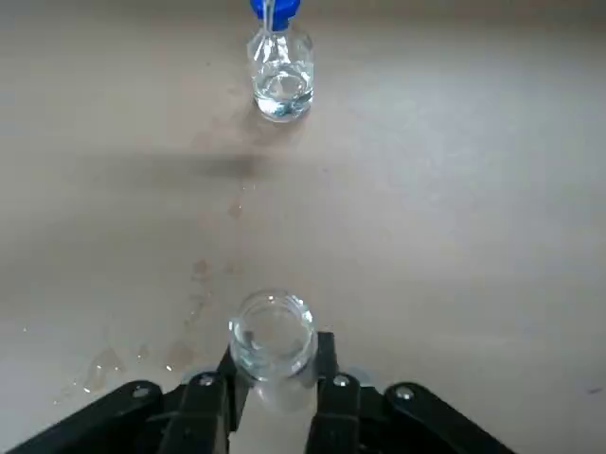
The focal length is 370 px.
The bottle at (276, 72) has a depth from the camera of 0.315 m.
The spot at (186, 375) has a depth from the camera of 0.263 m.
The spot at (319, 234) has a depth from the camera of 0.306 m.
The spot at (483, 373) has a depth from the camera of 0.258 m.
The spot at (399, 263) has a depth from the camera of 0.293 m.
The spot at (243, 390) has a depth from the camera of 0.130 m.
